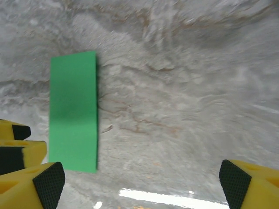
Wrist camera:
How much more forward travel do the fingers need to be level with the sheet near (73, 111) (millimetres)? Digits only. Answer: 194
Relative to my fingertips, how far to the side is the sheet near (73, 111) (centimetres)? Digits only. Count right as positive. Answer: -11.6
